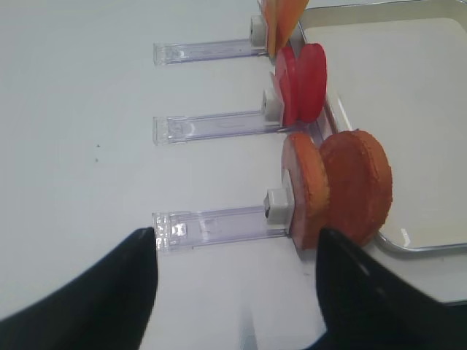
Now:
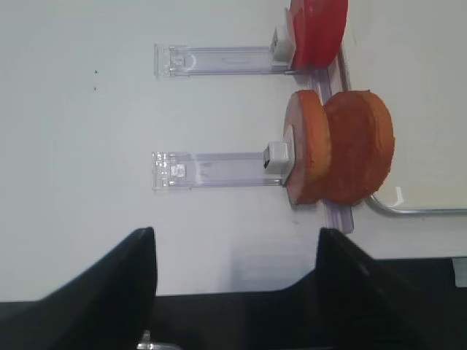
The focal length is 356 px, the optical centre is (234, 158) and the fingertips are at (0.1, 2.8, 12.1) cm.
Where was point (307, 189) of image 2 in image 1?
[310, 226]
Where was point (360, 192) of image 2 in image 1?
[366, 226]
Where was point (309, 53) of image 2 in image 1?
[296, 108]
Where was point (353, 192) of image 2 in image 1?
[359, 227]
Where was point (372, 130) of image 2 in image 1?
[367, 161]
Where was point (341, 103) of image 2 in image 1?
[333, 145]
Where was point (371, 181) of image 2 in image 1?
[376, 212]
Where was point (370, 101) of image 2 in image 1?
[359, 135]
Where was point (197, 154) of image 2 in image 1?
[198, 212]
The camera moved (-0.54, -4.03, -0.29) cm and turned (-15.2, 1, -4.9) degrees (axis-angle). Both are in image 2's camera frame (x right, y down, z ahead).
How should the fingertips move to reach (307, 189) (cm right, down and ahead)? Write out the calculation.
In image 1: (310, 226)
Lens distortion: small
Corrected for the turn = (310, 226) rotated by (15.2, -1, 4.9) degrees = (300, 137)
Shift in y = 137 - 189 = -52 px
Pixels from centre = 137 - 158 = -21 px
Depth = (focal length * move down - pixels from centre * move ahead) / shift = (356 * (-4.03) - (-21) * (-0.29)) / (-52) = (-1434.68 - 6.09) / (-52) = -1440.77 / (-52) = 27.7 cm
Right of the camera = (x - centre x) * depth / focal length = (307 - 234) * 27.7 / 356 = 5.7 cm
Down from the camera = (y - centre y) * depth / focal length = (189 - 158) * 27.7 / 356 = 2.4 cm
Offset = (right, down, depth) - fingertips = (5.7, 2.4, 27.7) - (0.1, 2.8, 12.1) = (5.6, -0.4, 15.6) cm
Would the fingertips close on that exact spot? no
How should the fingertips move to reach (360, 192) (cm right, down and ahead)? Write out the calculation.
In image 1: (366, 226)
Lens distortion: small
Corrected for the turn = (366, 226) rotated by (15.2, -1, 4.9) degrees = (354, 141)
Shift in y = 141 - 192 = -51 px
Pixels from centre = 141 - 158 = -17 px
Depth = (focal length * move down - pixels from centre * move ahead) / shift = (356 * (-4.03) - (-17) * (-0.29)) / (-51) = (-1434.68 - 4.93) / (-51) = -1439.61 / (-51) = 28.2 cm
Right of the camera = (x - centre x) * depth / focal length = (360 - 234) * 28.2 / 356 = 10.0 cm
Down from the camera = (y - centre y) * depth / focal length = (192 - 158) * 28.2 / 356 = 2.7 cm
Offset = (right, down, depth) - fingertips = (10.0, 2.7, 28.2) - (0.1, 2.8, 12.1) = (9.9, -0.1, 16.1) cm
Would the fingertips close on that exact spot? no
